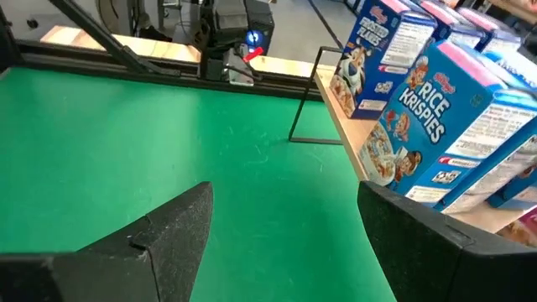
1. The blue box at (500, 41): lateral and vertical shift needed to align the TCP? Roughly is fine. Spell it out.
Two hundred twenty-nine millimetres right, sixty-two millimetres up
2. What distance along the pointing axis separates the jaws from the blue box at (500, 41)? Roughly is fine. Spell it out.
Two hundred two millimetres
